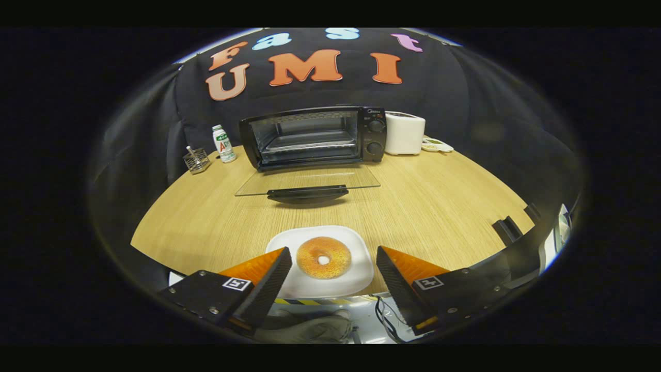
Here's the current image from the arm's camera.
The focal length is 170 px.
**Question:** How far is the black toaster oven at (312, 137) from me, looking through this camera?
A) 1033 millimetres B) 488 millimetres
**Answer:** B) 488 millimetres

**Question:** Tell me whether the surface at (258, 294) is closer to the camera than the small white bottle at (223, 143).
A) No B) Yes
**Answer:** B) Yes

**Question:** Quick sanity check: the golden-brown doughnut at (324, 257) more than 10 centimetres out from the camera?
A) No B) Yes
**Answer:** B) Yes

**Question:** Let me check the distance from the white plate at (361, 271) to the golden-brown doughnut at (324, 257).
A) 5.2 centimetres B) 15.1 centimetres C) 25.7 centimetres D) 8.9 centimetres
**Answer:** A) 5.2 centimetres

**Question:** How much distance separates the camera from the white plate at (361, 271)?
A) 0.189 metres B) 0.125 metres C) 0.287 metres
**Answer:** A) 0.189 metres

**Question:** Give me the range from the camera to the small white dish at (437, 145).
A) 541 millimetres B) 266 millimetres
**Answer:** A) 541 millimetres

